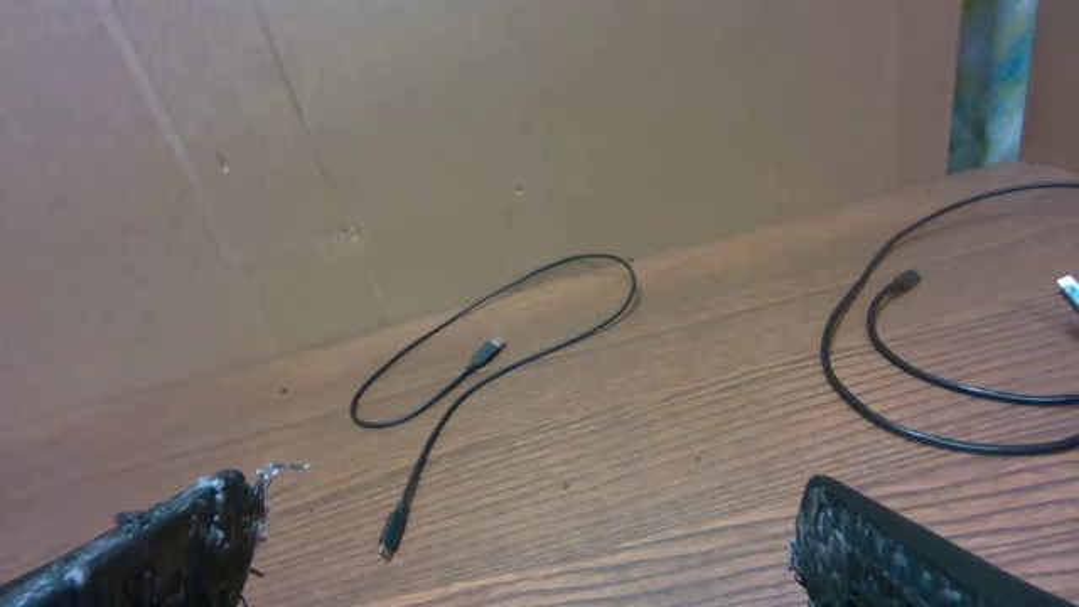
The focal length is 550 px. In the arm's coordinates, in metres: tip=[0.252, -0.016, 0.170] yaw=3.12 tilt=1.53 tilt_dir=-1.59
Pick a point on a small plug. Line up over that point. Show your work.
Small plug: at (493, 346)
Going straight down, the gripper lands: below the image
Error right in the image ~ -0.092 m
Error up in the image ~ 0.379 m
Image right, in the arm's axes = (cos(yaw), sin(yaw)) = (cos(3.12), sin(3.12)) = (-1.000, 0.022)
Image up, in the arm's axes = (-sin(yaw), cos(yaw)) = (-0.022, -1.000)
Move = error right * image right + error up * image up = -0.092 * (-1.000, 0.022) + 0.379 * (-0.022, -1.000) = (0.084, -0.381) m
Goal = tip + move = (0.252, -0.016) + (0.084, -0.381) = (0.336, -0.397) m
Distance to move = sqrt(0.084**2 + (-0.381)**2) = 0.390 m
Lined up to begin with (within 0.02 m)? 0.390 >= 0.02, so no
